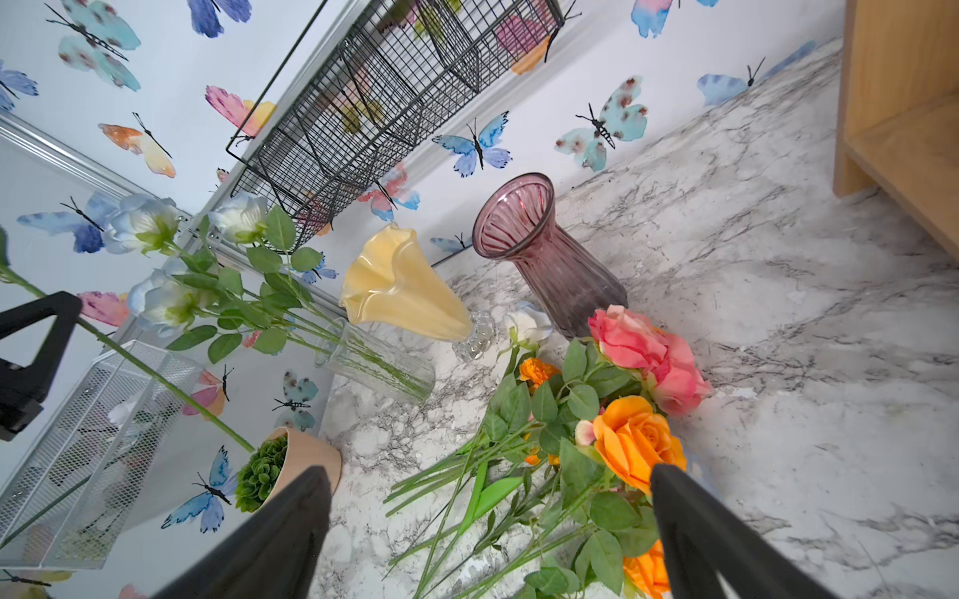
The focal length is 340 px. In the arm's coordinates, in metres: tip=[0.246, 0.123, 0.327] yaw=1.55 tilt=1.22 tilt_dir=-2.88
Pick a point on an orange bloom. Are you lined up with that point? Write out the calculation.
Orange bloom: at (541, 369)
Where the gripper would land if it went straight down: (705, 551)
Offset right in the image: about -0.122 m
Offset up in the image: about 0.187 m
Image right, in the arm's axes = (cos(yaw), sin(yaw)) = (cos(1.55), sin(1.55)) = (0.021, 1.000)
Image up, in the arm's axes = (-sin(yaw), cos(yaw)) = (-1.000, 0.021)
Move = offset right * image right + offset up * image up = -0.122 * (0.021, 1.000) + 0.187 * (-1.000, 0.021) = (-0.190, -0.118) m
New position = tip + move = (0.246, 0.123) + (-0.190, -0.118) = (0.056, 0.005) m
Distance to move = sqrt((-0.190)^2 + (-0.118)^2) = 0.224 m
Lined up (within 0.02 m)? 0.224 >= 0.02, so no
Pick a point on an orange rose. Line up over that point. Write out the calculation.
Orange rose: at (637, 444)
Where the gripper would land if it went straight down: (705, 551)
Offset right in the image: about -0.008 m
Offset up in the image: about 0.062 m
Image right, in the arm's axes = (cos(yaw), sin(yaw)) = (cos(1.55), sin(1.55)) = (0.021, 1.000)
Image up, in the arm's axes = (-sin(yaw), cos(yaw)) = (-1.000, 0.021)
Move = offset right * image right + offset up * image up = -0.008 * (0.021, 1.000) + 0.062 * (-1.000, 0.021) = (-0.062, -0.007) m
New position = tip + move = (0.246, 0.123) + (-0.062, -0.007) = (0.184, 0.116) m
Distance to move = sqrt((-0.062)^2 + (-0.007)^2) = 0.062 m
Lined up to begin with (within 0.02 m)? 0.062 >= 0.02, so no
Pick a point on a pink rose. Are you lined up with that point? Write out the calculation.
Pink rose: at (631, 342)
Where the gripper would land if it went straight down: (705, 551)
Offset right in the image: about 0.006 m, after correcting for the viewing angle (in raw pixels, the point is left of the landing spot)
Offset up in the image: about 0.153 m
Image right, in the arm's axes = (cos(yaw), sin(yaw)) = (cos(1.55), sin(1.55)) = (0.021, 1.000)
Image up, in the arm's axes = (-sin(yaw), cos(yaw)) = (-1.000, 0.021)
Move = offset right * image right + offset up * image up = 0.006 * (0.021, 1.000) + 0.153 * (-1.000, 0.021) = (-0.153, 0.009) m
New position = tip + move = (0.246, 0.123) + (-0.153, 0.009) = (0.093, 0.132) m
Distance to move = sqrt((-0.153)^2 + 0.009^2) = 0.153 m
Lined up (within 0.02 m)? 0.153 >= 0.02, so no
